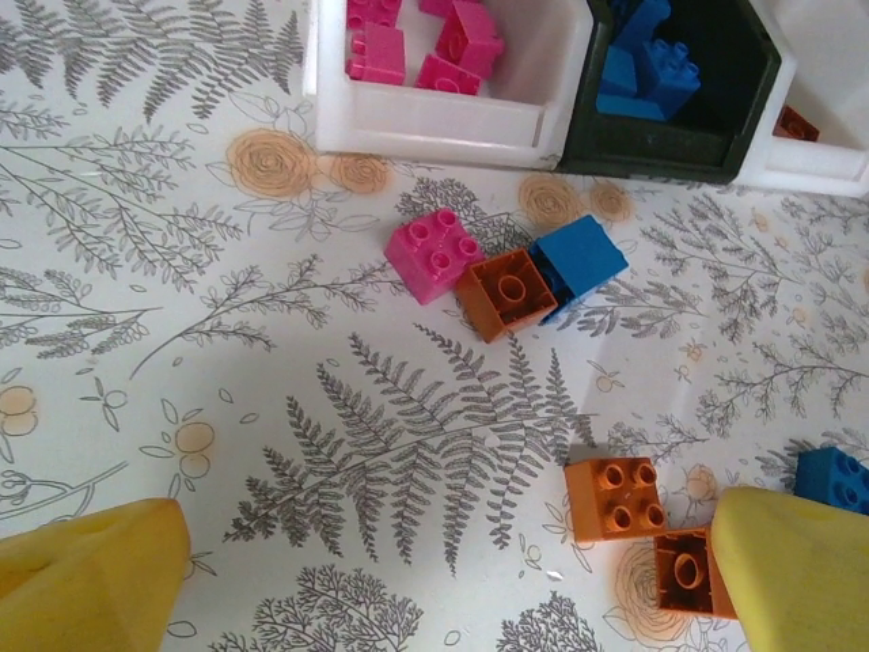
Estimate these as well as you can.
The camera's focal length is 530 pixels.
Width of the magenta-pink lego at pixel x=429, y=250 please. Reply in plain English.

The magenta-pink lego at pixel x=429, y=250 is approximately 3.6 centimetres in width.

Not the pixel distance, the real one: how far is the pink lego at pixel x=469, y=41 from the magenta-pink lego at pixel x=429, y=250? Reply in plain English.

distance from the pink lego at pixel x=469, y=41 to the magenta-pink lego at pixel x=429, y=250 is roughly 12.5 centimetres

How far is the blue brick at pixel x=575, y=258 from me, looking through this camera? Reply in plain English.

From where the picture was taken, the blue brick at pixel x=575, y=258 is about 24.0 centimetres away.

